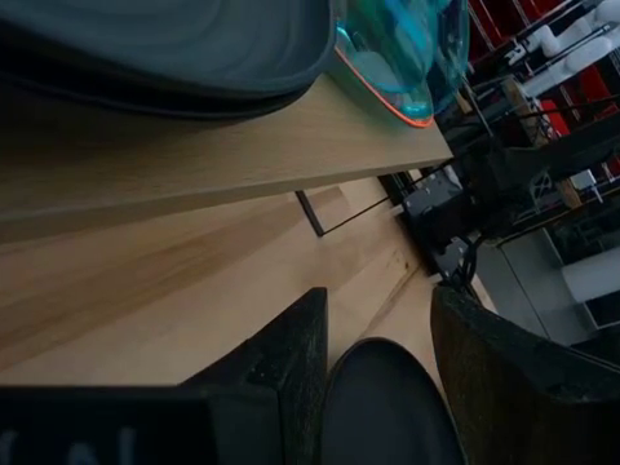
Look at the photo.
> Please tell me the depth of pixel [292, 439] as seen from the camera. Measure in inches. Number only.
2.6
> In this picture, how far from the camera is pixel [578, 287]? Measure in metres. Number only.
4.143
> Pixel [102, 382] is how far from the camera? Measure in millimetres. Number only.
212
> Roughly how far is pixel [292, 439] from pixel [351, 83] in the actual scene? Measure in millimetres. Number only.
159
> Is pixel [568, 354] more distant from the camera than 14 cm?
No
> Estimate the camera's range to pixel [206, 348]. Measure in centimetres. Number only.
26.2
